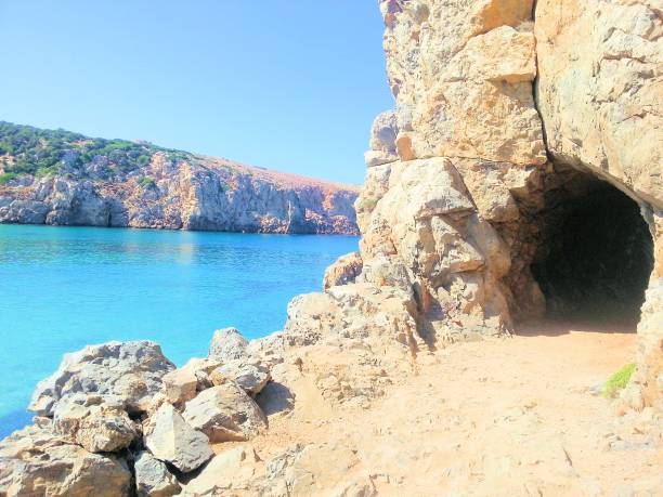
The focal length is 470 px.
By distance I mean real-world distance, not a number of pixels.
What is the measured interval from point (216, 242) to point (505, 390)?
50042mm

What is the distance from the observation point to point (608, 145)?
8141mm

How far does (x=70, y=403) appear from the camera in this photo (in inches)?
270

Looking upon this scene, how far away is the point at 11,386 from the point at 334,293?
8951 mm

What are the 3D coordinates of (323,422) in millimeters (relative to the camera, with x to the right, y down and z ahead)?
(-128, 2751, 7406)

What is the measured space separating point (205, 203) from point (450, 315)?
67.7 meters

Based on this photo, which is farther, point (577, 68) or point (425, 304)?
point (425, 304)

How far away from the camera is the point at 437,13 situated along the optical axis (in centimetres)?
1280

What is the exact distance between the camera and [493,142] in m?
11.6

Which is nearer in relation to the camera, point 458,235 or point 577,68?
point 577,68

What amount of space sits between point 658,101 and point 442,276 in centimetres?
570

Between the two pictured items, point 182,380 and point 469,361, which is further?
point 469,361

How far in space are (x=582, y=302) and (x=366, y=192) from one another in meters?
10.6

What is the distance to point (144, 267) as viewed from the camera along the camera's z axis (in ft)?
102

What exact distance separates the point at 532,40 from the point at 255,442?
10.4 metres

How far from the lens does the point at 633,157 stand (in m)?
7.53

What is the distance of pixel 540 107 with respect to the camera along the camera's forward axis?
10883 mm

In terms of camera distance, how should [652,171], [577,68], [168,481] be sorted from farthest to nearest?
[577,68]
[652,171]
[168,481]

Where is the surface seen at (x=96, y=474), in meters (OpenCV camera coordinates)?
(-2.88, 2.78, 5.76)

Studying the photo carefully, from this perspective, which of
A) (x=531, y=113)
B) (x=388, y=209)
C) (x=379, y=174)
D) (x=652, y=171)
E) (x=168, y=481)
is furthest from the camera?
(x=379, y=174)

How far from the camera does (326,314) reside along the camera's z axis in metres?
10.7

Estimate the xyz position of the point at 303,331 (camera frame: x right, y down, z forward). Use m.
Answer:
(-0.60, 1.83, 10.28)

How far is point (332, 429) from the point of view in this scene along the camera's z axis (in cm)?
717
